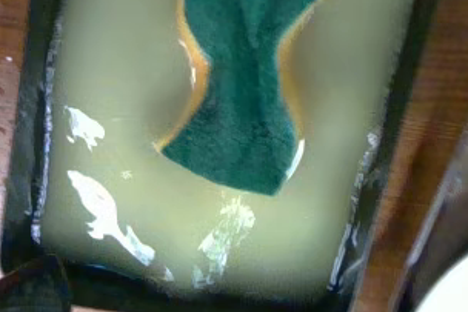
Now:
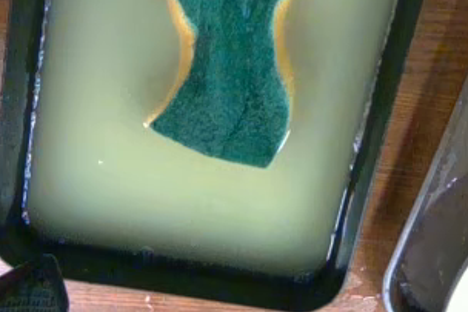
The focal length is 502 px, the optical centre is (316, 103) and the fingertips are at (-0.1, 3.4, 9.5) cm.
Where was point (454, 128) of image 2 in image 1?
[461, 153]
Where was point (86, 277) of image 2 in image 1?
[93, 303]
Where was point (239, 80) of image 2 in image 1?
[247, 109]
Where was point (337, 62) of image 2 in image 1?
[345, 92]
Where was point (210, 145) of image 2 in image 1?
[218, 172]
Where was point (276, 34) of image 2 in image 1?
[281, 65]
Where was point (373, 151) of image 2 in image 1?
[379, 178]
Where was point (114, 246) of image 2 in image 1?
[123, 271]
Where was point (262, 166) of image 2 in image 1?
[269, 194]
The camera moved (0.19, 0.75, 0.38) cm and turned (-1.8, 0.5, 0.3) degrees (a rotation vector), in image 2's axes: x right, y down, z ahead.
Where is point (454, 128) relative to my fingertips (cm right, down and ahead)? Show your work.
In image 1: (461, 153)
Lens distortion: small
Without the rotation = (461, 153) rotated by (1.8, -0.5, -0.3) degrees = (456, 136)
Shift in y = 136 - 128 = 8 px, too small to triangulate
Depth: about 30.7 cm
Right of the camera = (x - centre x) * depth / focal length = (454 - 316) * 30.7 / 502 = 8.4 cm
Down from the camera = (y - centre y) * depth / focal length = (128 - 103) * 30.7 / 502 = 1.5 cm
From the fingertips = (right, down, depth) - fingertips = (8.4, 1.5, 30.7) - (-0.1, 3.4, 9.5) = (8.5, -1.9, 21.2) cm
Between the fingers? no
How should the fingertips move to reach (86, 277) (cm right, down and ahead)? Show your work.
In image 1: (93, 303)
Lens distortion: small
Without the rotation = (93, 303) rotated by (1.8, -0.5, -0.3) degrees = (91, 287)
Shift in y = 287 - 277 = 10 px
Pixels from centre = 287 - 103 = 184 px
Depth = (focal length * move down - pixels from centre * move ahead) / shift = (502 * 0.75 - 184 * 0.38) / 10 = (376.5 - 69.92) / 10 = 306.58 / 10 = 30.7 cm
Right of the camera = (x - centre x) * depth / focal length = (86 - 316) * 30.7 / 502 = -14.1 cm
Down from the camera = (y - centre y) * depth / focal length = (277 - 103) * 30.7 / 502 = 10.6 cm
From the fingertips = (right, down, depth) - fingertips = (-14.1, 10.6, 30.7) - (-0.1, 3.4, 9.5) = (-14.0, 7.2, 21.2) cm
Between the fingers? no
